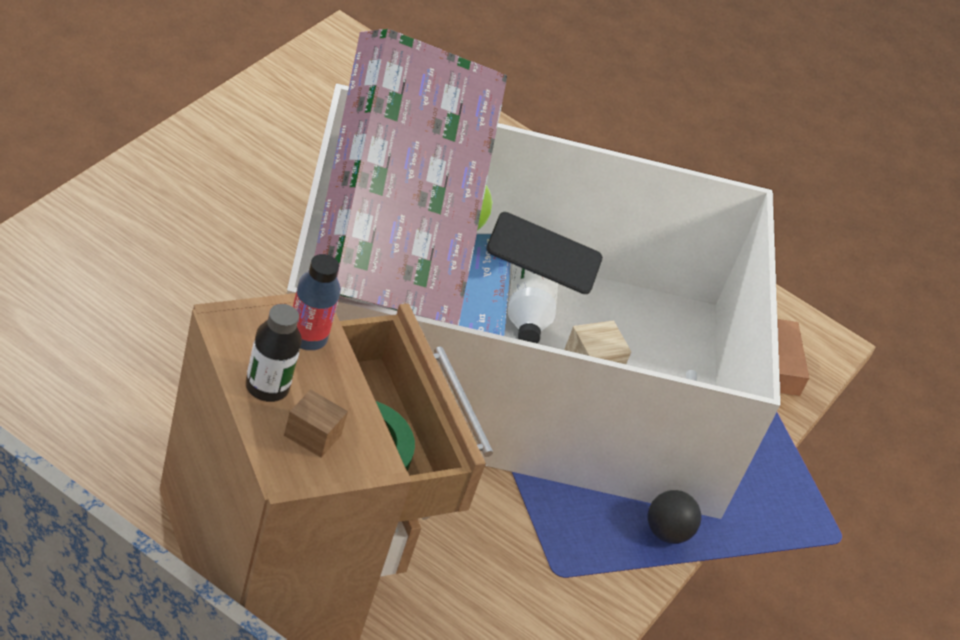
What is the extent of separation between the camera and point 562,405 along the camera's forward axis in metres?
2.286

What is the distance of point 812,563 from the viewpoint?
3.264 m

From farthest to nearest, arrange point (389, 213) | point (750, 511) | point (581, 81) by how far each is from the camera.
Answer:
point (581, 81)
point (750, 511)
point (389, 213)

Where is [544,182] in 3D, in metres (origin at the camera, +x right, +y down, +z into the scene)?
(0.087, -0.186, 2.557)

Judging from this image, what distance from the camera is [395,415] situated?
207.9 centimetres

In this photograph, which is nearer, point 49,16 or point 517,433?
point 517,433

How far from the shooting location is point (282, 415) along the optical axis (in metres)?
1.946

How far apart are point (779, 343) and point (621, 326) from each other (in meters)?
0.219

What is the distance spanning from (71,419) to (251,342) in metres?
0.376

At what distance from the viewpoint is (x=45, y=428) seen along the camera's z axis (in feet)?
7.394

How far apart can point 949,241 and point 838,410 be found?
0.641 m

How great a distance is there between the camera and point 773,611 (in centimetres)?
316.8

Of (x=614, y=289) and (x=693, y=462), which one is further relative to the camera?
(x=614, y=289)

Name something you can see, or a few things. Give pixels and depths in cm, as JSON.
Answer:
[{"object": "phone", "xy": [544, 253], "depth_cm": 242.2}, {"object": "ball", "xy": [674, 516], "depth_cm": 231.0}]

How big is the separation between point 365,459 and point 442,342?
329mm

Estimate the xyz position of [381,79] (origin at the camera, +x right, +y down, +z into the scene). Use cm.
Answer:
(-11.4, -27.8, 218.6)

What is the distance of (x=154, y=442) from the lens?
227.8 centimetres

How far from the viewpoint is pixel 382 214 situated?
7.206 ft
